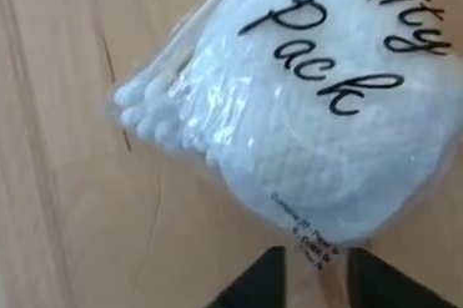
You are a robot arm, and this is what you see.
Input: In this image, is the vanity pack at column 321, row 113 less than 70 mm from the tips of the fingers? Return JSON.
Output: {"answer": true}
